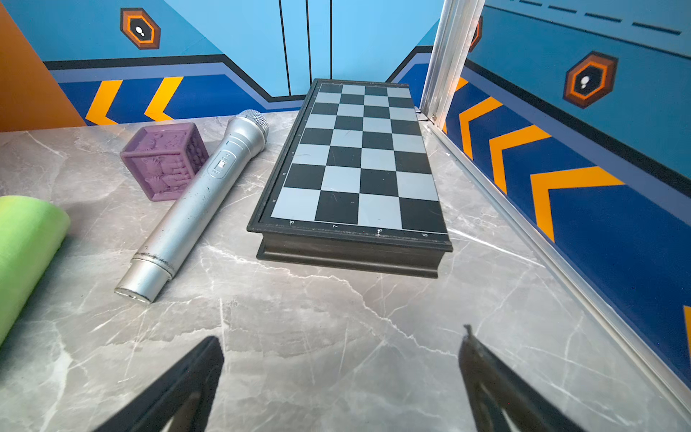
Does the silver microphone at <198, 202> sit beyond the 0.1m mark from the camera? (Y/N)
Y
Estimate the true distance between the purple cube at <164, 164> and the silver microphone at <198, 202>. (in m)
0.057m
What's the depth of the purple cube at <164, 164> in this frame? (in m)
0.236m
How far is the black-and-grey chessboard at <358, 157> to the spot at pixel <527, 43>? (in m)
0.250m
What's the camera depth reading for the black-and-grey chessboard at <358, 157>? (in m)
0.256m
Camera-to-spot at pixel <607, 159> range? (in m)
0.232m
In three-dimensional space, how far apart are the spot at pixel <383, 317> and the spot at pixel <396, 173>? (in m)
0.125m
